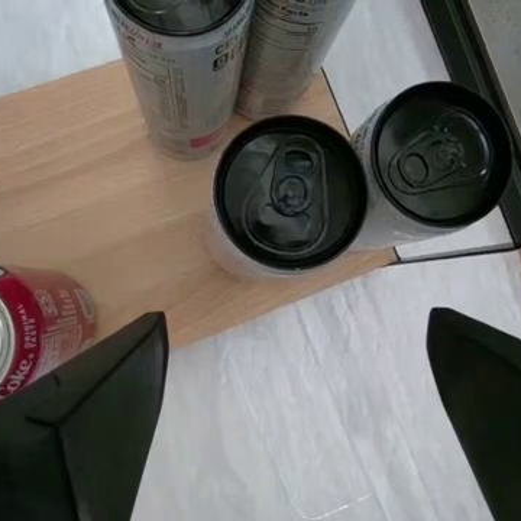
Operator: What's the lateral misalignment of the silver can near 180,36 relative to the jaws?
(1) 3.7 centimetres to the left
(2) 3.7 centimetres to the right
Robot: 1
Operator: Going 4 centimetres along the direction the fingers point: short of the silver can near 180,36 still?
(1) No
(2) Yes
Robot: 2
Operator: Is the fingertip distance to the black-topped can near 290,196 shorter than 3 centimetres?
(1) No
(2) Yes
Robot: 1
